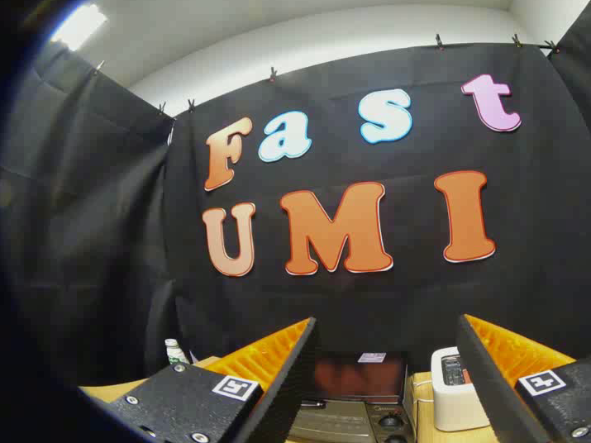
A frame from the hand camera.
Which of the point at (x=197, y=345) and the point at (x=431, y=256) is at the greater distance from the camera? Answer: point at (x=197, y=345)
How long would a straight line from the white toaster at (x=454, y=397) to the point at (x=515, y=293) be (centimeters)? Digits only. Answer: 45.5
Is the point at (x=346, y=140) further away from the camera than the white toaster at (x=454, y=397)? Answer: yes
Estimate the depth separation of the point at (x=235, y=85) relative to the dark toaster oven at (x=358, y=402). Give it in centimeters. Digits only. Answer: 93.3
I'd like the distance from the camera to the point at (x=563, y=48). Give it in centimeters. Digits only. Answer: 44.0
Which object has the greater depth, the point at (x=515, y=293) or the point at (x=441, y=54)? Answer: point at (x=441, y=54)
I'd like to know the distance between the dark toaster oven at (x=358, y=402) and the point at (x=197, y=345). Give it in centimeters. Digits only. Answer: 94.9
